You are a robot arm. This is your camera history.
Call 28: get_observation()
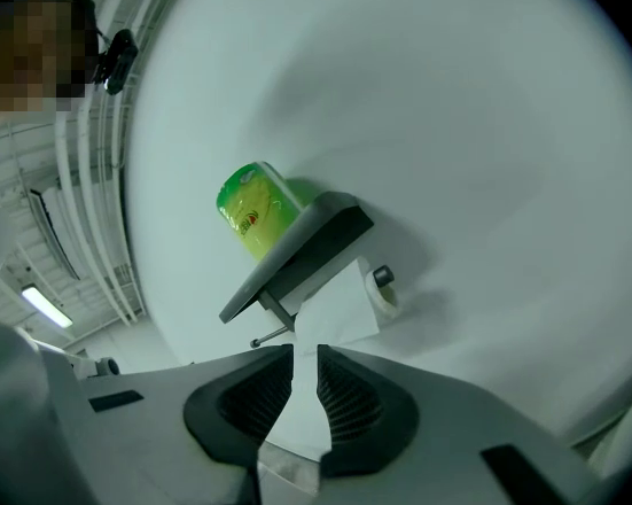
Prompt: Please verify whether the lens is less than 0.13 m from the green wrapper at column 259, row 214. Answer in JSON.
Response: {"answer": false}

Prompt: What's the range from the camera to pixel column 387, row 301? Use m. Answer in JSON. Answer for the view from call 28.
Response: {"answer_m": 0.147}

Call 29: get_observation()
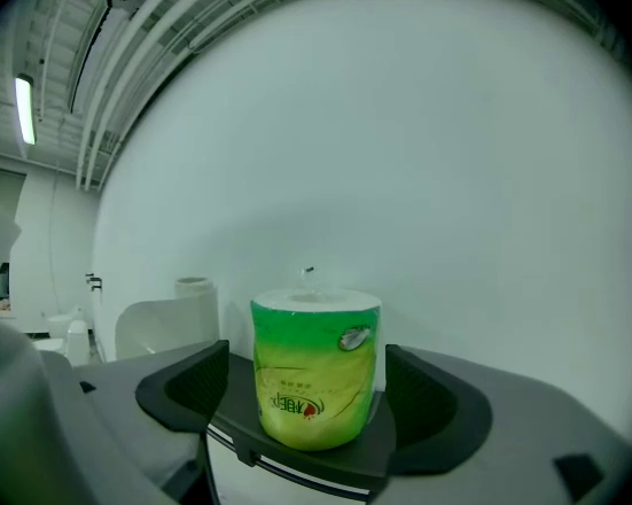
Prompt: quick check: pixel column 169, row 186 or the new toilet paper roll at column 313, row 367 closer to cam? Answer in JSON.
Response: {"answer": "new toilet paper roll at column 313, row 367"}

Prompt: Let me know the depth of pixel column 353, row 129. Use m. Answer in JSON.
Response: {"answer_m": 0.175}

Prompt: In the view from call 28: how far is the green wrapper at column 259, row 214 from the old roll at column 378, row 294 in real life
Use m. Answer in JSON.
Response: {"answer_m": 0.143}

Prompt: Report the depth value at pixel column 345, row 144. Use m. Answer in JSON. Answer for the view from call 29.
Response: {"answer_m": 0.177}

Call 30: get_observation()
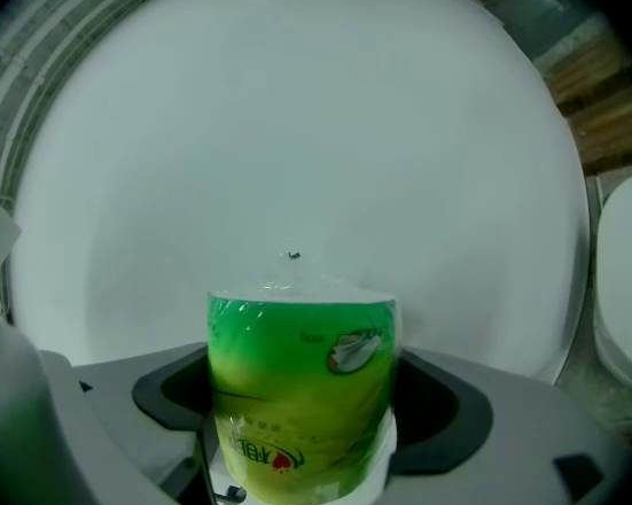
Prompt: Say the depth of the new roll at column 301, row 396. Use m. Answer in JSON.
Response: {"answer_m": 0.064}

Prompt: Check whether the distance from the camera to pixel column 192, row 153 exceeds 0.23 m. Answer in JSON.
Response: {"answer": false}

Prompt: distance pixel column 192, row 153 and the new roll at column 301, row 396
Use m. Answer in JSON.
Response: {"answer_m": 0.211}

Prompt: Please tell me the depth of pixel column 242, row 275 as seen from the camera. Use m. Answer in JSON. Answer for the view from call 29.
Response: {"answer_m": 0.211}

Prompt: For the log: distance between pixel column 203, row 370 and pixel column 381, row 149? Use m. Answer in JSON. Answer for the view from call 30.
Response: {"answer_m": 0.222}

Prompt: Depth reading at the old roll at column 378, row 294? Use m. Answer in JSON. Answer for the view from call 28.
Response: {"answer_m": 0.143}

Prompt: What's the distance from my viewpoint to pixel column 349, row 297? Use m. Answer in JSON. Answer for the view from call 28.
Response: {"answer_m": 0.155}

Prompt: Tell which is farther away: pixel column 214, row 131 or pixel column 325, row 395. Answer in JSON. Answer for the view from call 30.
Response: {"answer": "pixel column 214, row 131"}

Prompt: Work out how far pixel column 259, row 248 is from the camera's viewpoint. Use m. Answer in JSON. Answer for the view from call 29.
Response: {"answer_m": 0.205}

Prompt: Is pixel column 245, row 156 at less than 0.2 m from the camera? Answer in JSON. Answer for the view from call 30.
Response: {"answer": true}

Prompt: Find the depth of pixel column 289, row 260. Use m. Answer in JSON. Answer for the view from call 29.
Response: {"answer_m": 0.189}

